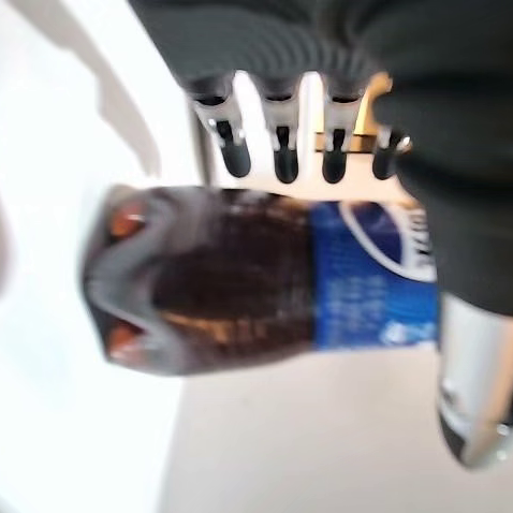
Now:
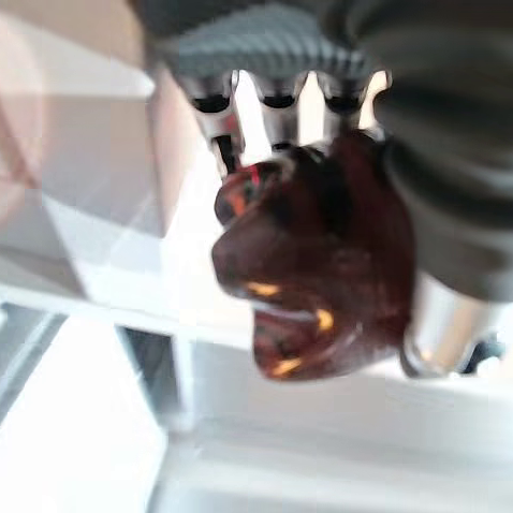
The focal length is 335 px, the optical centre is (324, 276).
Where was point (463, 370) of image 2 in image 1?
on the gripper
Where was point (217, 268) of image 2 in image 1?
moved
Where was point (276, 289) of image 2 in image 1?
moved
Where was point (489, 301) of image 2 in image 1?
on the gripper
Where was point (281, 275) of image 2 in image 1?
moved
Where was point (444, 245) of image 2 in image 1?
on the gripper
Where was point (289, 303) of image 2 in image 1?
moved
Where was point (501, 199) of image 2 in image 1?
on the gripper
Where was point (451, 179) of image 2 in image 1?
on the gripper
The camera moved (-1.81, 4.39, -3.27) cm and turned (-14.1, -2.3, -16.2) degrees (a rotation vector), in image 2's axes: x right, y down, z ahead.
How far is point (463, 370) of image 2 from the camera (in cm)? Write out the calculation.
In image 1: it moves with the camera, so can't triangulate
Depth by eye: about 9.5 cm
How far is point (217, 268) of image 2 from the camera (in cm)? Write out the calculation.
In image 1: it moved, so can't triangulate
Depth by eye: about 10.1 cm
